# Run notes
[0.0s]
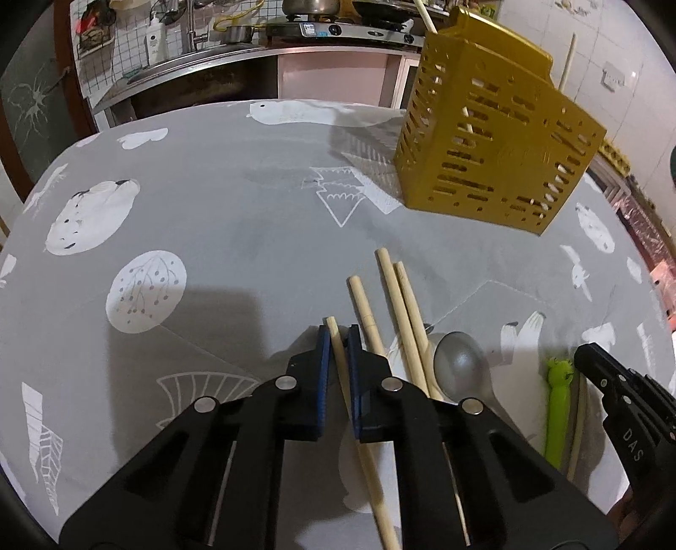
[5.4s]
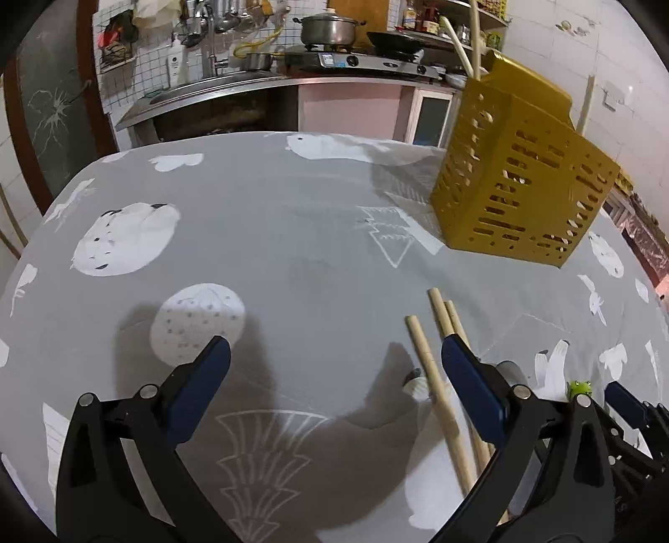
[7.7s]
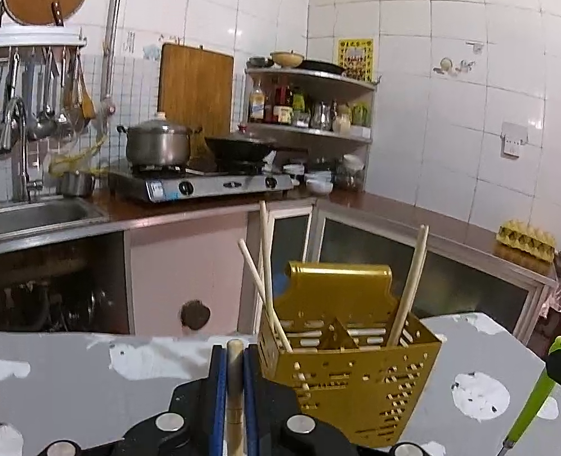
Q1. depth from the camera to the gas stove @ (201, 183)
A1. 119.0 cm

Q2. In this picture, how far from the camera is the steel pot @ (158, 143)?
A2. 115.9 cm

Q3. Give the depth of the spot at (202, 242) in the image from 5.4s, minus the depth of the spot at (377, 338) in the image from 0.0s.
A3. 4.5 cm

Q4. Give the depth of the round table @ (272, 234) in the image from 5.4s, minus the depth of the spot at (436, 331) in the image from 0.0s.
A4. 4.8 cm

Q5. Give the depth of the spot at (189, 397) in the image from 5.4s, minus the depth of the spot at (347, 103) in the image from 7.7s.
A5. -192.6 cm

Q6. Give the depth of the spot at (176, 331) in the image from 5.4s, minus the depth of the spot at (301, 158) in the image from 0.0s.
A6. -7.7 cm

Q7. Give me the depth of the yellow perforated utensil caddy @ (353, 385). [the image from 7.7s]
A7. 25.9 cm

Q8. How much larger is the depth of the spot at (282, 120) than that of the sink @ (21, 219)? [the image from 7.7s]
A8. 100.6 cm

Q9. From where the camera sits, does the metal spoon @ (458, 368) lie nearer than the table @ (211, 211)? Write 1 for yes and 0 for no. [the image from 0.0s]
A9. 1

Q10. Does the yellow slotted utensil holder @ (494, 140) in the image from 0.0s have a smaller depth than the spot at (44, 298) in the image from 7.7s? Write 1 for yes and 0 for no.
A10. 1

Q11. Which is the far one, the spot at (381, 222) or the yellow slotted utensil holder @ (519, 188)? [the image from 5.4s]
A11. The spot at (381, 222)

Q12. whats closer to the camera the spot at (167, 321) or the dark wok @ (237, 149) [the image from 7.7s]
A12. The spot at (167, 321)

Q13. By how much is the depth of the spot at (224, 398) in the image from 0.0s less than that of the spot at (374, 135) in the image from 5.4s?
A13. 101.9 cm

